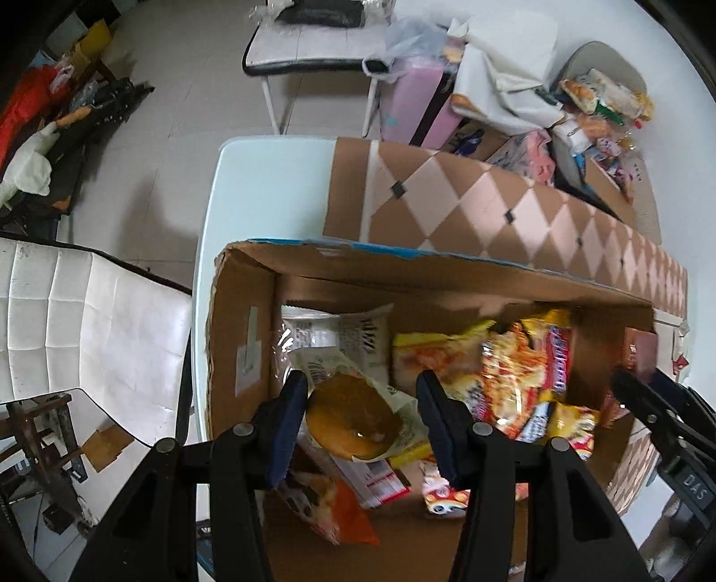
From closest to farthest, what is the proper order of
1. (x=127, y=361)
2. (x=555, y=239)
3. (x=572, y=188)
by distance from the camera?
(x=555, y=239) < (x=127, y=361) < (x=572, y=188)

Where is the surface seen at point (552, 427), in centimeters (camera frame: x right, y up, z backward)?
(16.7, -10.6, -17.9)

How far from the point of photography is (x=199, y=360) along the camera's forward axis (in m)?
0.207

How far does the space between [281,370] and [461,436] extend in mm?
165

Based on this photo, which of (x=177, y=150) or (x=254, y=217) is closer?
(x=254, y=217)

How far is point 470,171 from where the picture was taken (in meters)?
0.228

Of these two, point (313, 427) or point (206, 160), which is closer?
point (313, 427)

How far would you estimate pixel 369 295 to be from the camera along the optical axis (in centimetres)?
21.3

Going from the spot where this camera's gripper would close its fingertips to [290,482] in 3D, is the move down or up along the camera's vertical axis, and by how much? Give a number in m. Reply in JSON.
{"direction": "down", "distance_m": 0.104}

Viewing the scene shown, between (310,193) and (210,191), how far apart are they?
96 millimetres

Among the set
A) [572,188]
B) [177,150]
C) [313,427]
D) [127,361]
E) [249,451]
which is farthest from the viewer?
[177,150]

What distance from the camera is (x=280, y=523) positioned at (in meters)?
0.187

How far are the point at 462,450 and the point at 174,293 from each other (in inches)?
22.82

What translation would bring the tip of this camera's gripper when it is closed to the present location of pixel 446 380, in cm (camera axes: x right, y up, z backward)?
(5.8, -1.6, -4.3)

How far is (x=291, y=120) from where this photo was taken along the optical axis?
0.890 metres

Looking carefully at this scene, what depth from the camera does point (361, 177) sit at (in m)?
0.218

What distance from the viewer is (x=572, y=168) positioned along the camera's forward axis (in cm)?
56.0

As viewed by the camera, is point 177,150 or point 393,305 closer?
point 393,305

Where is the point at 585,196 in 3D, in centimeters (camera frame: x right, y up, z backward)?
(67.9, 32.6, -57.3)

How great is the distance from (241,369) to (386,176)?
190 millimetres

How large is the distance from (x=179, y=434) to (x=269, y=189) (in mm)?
608

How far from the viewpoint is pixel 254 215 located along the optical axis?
0.694ft

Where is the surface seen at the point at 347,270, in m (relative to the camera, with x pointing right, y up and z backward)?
(-0.008, 0.020, -0.161)

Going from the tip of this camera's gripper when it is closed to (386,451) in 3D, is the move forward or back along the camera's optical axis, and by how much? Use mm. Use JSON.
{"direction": "back", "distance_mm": 28}

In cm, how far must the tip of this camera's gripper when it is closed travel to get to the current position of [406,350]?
5.0

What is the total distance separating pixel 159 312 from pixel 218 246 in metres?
0.404

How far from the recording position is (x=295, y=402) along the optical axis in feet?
0.311
